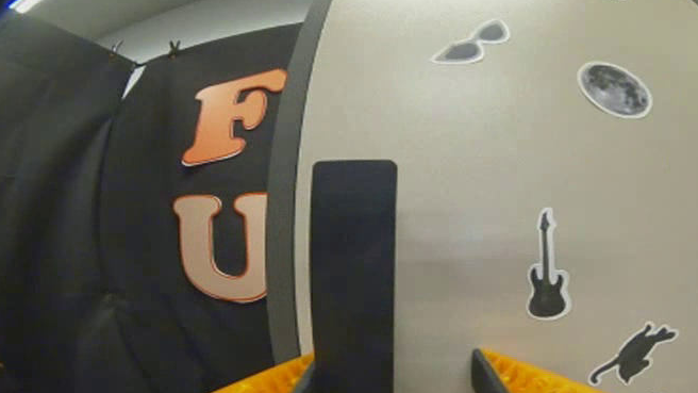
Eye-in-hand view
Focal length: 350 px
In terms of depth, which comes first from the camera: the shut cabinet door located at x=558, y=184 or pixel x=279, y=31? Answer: The shut cabinet door located at x=558, y=184
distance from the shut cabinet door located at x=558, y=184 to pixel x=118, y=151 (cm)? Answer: 93.3 cm
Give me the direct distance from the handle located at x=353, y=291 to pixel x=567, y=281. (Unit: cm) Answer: 9.8 cm
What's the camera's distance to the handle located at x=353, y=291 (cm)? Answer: 11.5 cm
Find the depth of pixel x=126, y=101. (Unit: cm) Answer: 77.3 cm
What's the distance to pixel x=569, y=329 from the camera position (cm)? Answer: 12.2 cm
